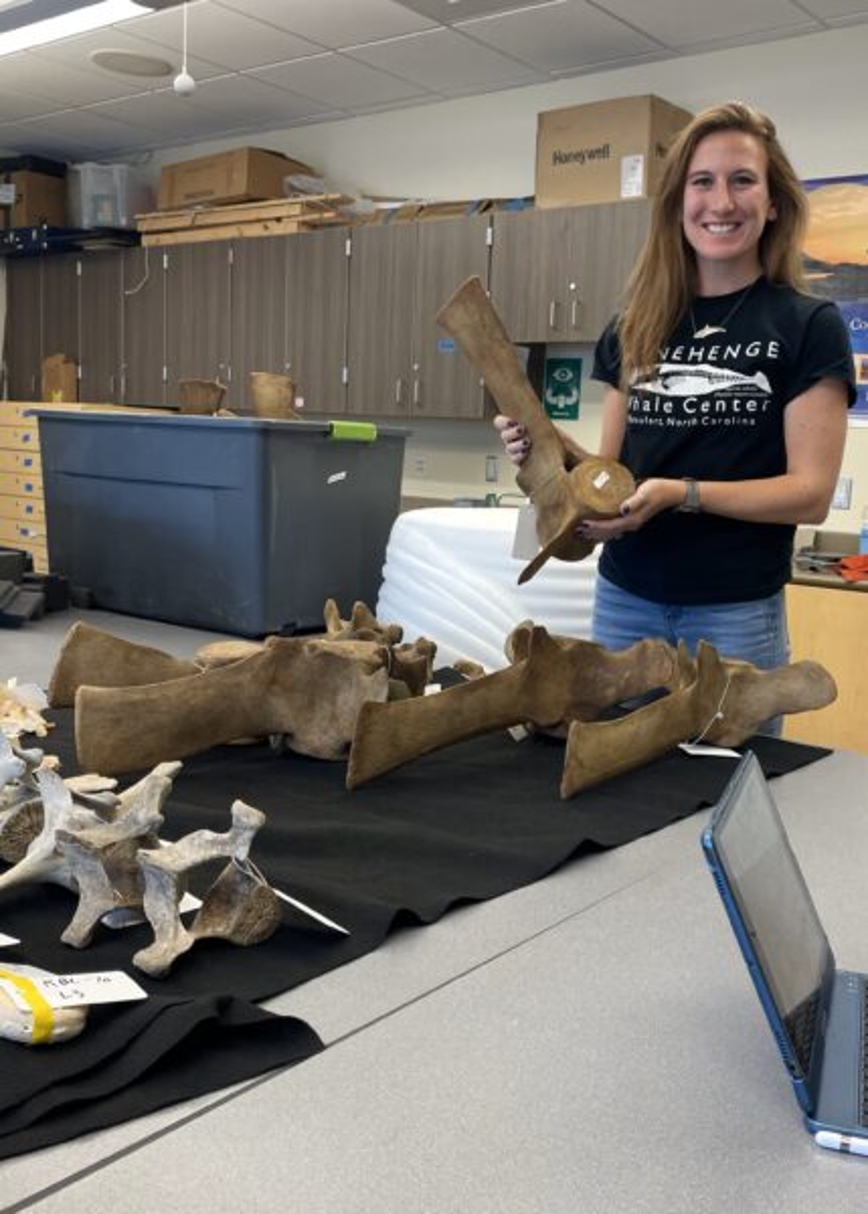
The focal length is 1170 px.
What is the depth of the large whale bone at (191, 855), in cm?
72.2
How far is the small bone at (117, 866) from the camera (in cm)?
73.9
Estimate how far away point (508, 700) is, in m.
1.10
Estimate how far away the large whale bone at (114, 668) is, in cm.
112.8
